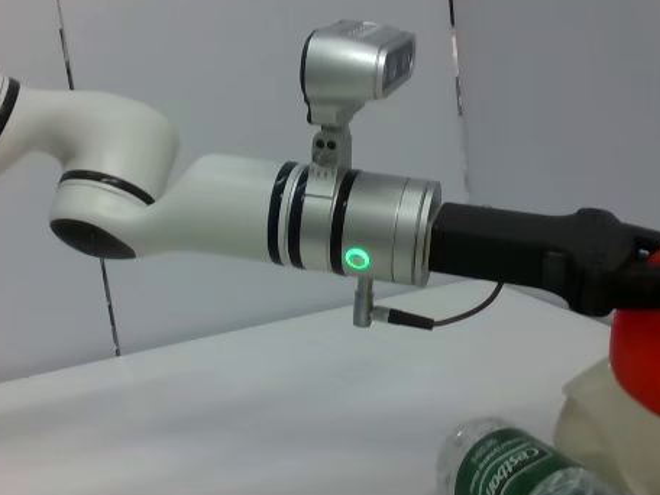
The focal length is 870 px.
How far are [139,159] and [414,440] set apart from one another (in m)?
0.273

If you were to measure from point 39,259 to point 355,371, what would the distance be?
326 millimetres

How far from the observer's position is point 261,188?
0.453m

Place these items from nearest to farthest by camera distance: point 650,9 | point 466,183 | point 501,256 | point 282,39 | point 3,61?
point 501,256, point 650,9, point 3,61, point 282,39, point 466,183

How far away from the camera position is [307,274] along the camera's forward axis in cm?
93.7

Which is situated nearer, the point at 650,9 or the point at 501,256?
the point at 501,256

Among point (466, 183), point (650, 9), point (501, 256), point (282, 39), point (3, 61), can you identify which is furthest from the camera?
point (466, 183)

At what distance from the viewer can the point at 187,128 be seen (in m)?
0.865

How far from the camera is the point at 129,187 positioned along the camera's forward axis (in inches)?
18.90

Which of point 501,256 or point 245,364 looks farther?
point 245,364

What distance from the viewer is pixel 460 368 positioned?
2.395 ft

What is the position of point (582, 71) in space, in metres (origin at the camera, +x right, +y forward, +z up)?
(0.220, 0.767, 0.154)

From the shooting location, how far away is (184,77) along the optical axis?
33.61 inches

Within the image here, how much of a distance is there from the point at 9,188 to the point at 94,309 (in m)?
0.142

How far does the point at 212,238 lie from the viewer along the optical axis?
46.4cm

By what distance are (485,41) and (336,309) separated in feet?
1.057

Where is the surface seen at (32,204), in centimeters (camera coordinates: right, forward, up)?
(-28.2, 82.9, 4.1)

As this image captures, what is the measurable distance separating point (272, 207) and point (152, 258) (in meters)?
0.456

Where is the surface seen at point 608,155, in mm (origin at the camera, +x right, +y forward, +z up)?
(240, 759, 79)

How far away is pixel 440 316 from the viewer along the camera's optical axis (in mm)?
870

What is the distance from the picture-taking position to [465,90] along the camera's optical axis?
0.953m

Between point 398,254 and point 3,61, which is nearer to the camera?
point 398,254

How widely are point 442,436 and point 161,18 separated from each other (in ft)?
1.574
